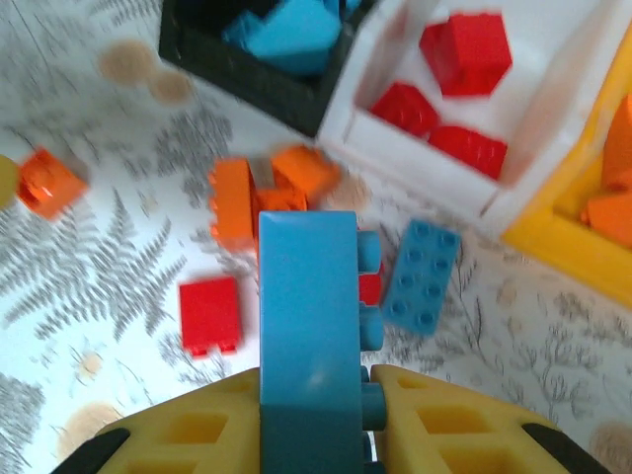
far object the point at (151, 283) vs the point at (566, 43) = The point at (566, 43).
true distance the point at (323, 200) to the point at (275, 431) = 191 mm.
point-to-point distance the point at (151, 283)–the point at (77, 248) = 54 mm.
